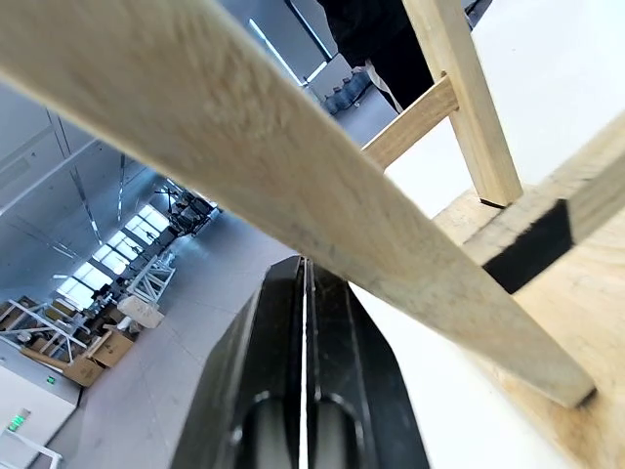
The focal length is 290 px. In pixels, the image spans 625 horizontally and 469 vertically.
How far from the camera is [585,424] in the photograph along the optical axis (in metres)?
0.128

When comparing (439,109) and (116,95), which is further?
(439,109)

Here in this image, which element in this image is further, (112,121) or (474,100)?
(474,100)

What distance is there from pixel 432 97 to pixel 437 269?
0.628 ft

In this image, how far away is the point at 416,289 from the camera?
0.073 meters

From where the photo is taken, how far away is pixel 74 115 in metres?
0.052

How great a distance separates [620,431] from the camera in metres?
0.118

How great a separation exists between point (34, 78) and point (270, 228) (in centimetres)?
4.6

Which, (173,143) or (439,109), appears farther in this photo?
(439,109)

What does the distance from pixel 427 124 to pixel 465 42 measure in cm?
5.3

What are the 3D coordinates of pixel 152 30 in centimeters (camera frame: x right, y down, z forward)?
(-2.5, -3.5, 4.7)

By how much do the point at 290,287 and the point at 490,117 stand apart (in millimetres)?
223

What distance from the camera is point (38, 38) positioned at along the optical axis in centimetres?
4.6

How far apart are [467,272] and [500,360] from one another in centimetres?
4.4

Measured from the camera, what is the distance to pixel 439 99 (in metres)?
0.215

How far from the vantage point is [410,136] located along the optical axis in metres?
0.228

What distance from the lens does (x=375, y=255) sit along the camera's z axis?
67mm

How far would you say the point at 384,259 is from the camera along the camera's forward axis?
68 millimetres

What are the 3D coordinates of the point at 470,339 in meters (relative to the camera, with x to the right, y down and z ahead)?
(0.047, 0.027, 0.088)

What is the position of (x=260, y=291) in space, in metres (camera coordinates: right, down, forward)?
(-0.012, 0.010, 0.071)

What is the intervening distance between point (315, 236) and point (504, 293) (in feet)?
0.190
